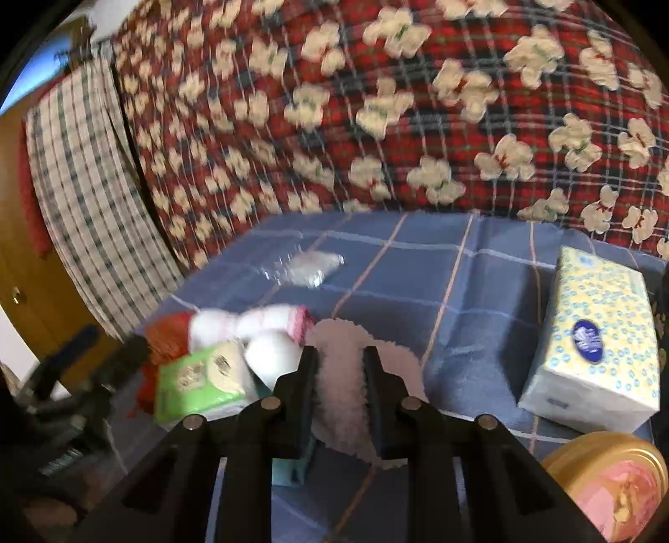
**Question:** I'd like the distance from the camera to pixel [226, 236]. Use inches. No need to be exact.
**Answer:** 25 inches

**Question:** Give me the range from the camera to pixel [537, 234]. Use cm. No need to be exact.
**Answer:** 24 centimetres

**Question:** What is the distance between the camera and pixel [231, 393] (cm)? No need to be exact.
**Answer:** 12 centimetres

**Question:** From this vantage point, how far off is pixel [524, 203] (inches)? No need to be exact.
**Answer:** 10 inches

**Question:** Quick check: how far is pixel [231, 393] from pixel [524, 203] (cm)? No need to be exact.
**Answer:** 36 centimetres

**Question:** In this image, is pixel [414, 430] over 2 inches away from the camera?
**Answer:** Yes

